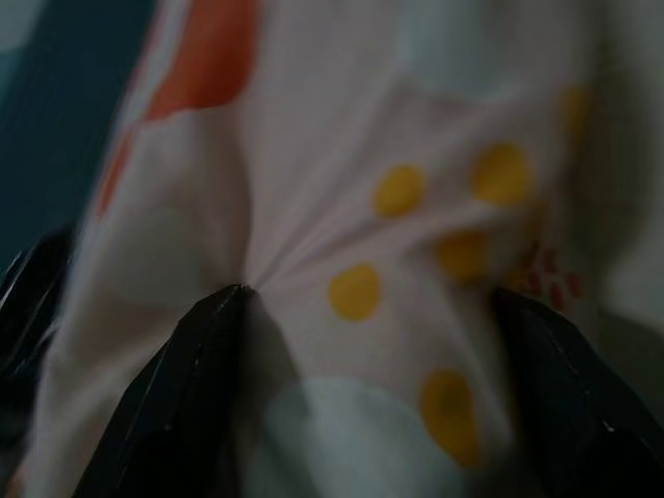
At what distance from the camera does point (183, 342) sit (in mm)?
81

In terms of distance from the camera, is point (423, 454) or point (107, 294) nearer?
point (423, 454)

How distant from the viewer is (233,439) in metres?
0.083

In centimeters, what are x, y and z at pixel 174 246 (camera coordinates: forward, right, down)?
(10.9, -4.1, 0.0)

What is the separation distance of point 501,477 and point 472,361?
0.021 m

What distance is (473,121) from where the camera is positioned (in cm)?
8.4

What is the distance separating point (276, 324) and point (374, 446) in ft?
0.101

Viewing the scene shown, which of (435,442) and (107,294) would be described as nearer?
(435,442)

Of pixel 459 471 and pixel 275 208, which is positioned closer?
pixel 459 471

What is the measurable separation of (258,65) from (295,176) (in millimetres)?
33

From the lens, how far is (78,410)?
0.315ft

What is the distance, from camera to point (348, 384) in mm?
76

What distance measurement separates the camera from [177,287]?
0.109m

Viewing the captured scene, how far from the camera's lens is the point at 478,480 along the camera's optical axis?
73mm

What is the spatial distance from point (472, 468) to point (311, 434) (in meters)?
0.029

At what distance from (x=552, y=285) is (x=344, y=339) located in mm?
61

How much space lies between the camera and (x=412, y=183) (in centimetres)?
8.6

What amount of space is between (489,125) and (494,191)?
13mm

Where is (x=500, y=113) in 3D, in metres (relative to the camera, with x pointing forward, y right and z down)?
(0.084, 0.034, -0.026)

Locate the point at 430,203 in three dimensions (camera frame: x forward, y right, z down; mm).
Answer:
(84, 20, -8)

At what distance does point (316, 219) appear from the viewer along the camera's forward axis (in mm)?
97
